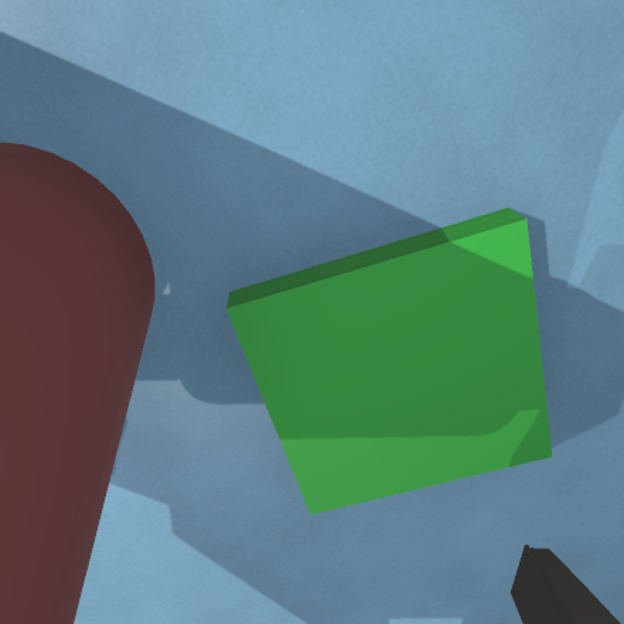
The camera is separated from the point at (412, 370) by 11 centimetres.
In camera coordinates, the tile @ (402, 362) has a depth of 11 centimetres.
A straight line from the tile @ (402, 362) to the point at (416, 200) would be 3 centimetres long.
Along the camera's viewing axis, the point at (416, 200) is 11 centimetres out.
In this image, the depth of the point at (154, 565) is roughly 15 centimetres.
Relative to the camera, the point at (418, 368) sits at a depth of 11 centimetres.
